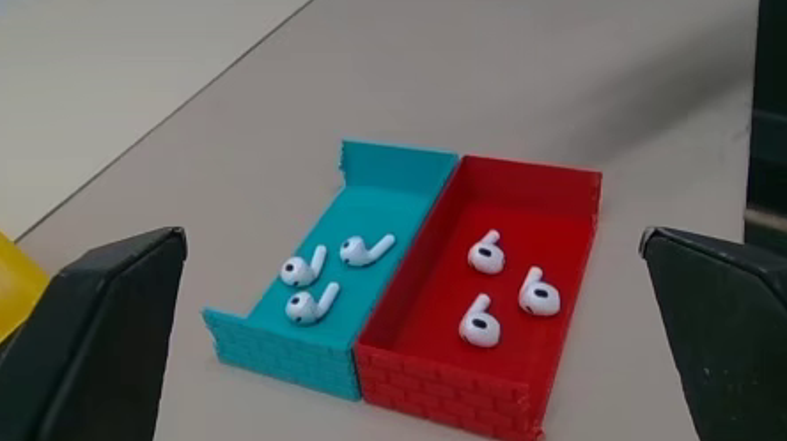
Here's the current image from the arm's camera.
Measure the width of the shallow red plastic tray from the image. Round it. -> About 8 cm
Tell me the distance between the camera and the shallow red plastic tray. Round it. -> About 26 cm
